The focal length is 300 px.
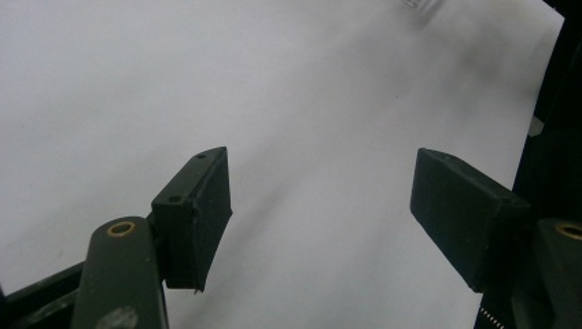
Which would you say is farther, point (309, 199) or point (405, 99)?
point (405, 99)

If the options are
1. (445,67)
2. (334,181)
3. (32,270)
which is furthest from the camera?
(445,67)

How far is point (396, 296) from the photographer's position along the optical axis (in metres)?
0.164

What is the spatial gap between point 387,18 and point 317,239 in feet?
0.746

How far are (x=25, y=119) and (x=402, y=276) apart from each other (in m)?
0.214

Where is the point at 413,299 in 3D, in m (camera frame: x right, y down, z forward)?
(0.069, 0.076, 0.167)

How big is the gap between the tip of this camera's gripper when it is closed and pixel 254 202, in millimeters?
62

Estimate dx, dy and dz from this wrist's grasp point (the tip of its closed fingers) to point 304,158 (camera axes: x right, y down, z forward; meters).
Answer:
(-0.002, -0.006, 0.073)

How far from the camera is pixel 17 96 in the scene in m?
0.148

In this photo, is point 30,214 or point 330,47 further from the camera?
point 330,47

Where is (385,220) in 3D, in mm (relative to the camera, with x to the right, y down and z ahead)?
(58, 34, 183)

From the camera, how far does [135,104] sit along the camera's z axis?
0.165m

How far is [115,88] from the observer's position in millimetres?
166

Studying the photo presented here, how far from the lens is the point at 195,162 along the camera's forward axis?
3.59 inches

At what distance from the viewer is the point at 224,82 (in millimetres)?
190

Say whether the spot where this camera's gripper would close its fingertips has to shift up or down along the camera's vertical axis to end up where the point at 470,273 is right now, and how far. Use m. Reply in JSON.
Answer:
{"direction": "down", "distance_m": 0.027}

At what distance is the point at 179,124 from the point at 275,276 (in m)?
0.098

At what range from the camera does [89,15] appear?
182 millimetres

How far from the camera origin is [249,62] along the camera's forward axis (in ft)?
0.669

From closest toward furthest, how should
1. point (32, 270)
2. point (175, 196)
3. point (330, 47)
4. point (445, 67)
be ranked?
point (175, 196)
point (32, 270)
point (330, 47)
point (445, 67)

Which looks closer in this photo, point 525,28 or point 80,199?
point 80,199

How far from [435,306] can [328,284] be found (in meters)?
0.067

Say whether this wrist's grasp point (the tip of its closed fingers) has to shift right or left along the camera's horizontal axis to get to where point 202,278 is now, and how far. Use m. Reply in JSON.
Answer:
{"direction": "left", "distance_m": 0.033}

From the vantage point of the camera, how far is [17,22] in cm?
16.5

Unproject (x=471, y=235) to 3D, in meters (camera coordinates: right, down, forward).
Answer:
(0.047, 0.018, 0.078)

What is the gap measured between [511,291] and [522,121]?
272 mm
